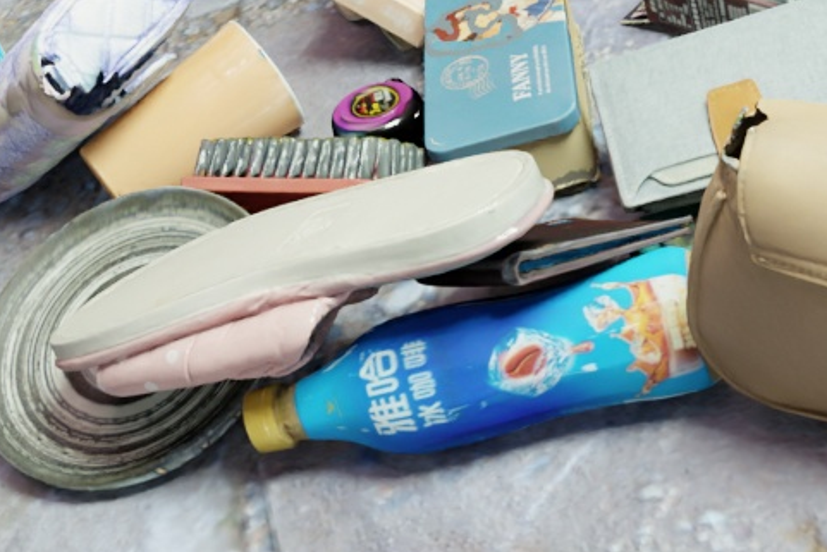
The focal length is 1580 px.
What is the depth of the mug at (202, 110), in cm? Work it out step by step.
Edges: (112, 197), (274, 62)
Real span parallel to the image plane ≈ 12.8 cm
Span in the image = √((274 − 112)² + (197 − 62)²) = 211 px
Depth = focal length × real span / span in the image = 1580 × 12.8 / 211 = 95.8 cm
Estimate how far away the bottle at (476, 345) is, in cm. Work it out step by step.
Edges: (244, 429), (686, 318)
Real span parallel to the image plane ≈ 20.8 cm
Span in the image = √((686 − 244)² + (429 − 318)²) = 456 px
Depth = focal length × real span / span in the image = 1580 × 20.8 / 456 = 72.1 cm
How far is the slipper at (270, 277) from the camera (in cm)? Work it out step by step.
Edges: (88, 381), (533, 159)
Real span parallel to the image plane ≈ 23.4 cm
Span in the image = √((533 − 88)² + (381 − 159)²) = 497 px
Depth = focal length × real span / span in the image = 1580 × 23.4 / 497 = 74.4 cm
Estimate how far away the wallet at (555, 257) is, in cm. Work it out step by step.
Edges: (448, 287), (689, 215)
Real span parallel to the image plane ≈ 11.8 cm
Span in the image = √((689 − 448)² + (287 − 215)²) = 252 px
Depth = focal length × real span / span in the image = 1580 × 11.8 / 252 = 74.0 cm
